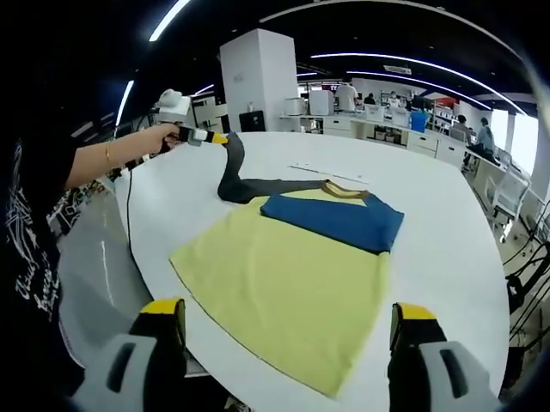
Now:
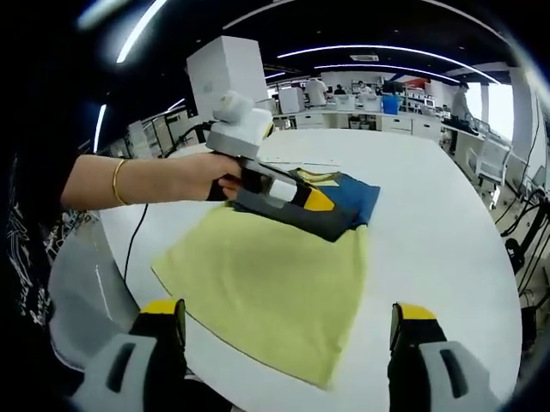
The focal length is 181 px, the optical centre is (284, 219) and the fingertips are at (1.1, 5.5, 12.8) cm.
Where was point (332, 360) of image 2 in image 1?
[343, 374]
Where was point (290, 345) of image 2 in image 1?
[305, 356]
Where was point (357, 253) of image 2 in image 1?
[377, 279]
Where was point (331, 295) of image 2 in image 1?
[348, 314]
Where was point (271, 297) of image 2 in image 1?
[290, 308]
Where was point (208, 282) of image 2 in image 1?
[229, 284]
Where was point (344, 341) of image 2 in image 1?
[355, 358]
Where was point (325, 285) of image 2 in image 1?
[343, 304]
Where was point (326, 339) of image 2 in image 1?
[339, 354]
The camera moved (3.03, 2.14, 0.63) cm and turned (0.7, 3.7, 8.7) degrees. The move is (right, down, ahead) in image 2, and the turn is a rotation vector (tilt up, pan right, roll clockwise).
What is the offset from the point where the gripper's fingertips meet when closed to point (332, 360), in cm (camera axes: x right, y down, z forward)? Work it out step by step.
Match in image 1: (343, 374)
Lens distortion: too large to triangulate
Estimated depth ≈ 13.7 cm
Right of the camera ≈ 4.8 cm
Down from the camera ≈ 14.2 cm
From the fingertips = (right, down, depth) - fingertips = (4.8, 14.2, 13.7) - (1.1, 5.5, 12.8) = (3.7, 8.7, 0.9) cm
Between the fingers? no
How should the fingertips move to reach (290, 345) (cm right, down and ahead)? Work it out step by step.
Match in image 1: (305, 356)
Lens distortion: too large to triangulate
Estimated depth ≈ 16.0 cm
Right of the camera ≈ 0.6 cm
Down from the camera ≈ 13.5 cm
From the fingertips = (right, down, depth) - fingertips = (0.6, 13.5, 16.0) - (1.1, 5.5, 12.8) = (-0.5, 8.0, 3.2) cm
Between the fingers? no
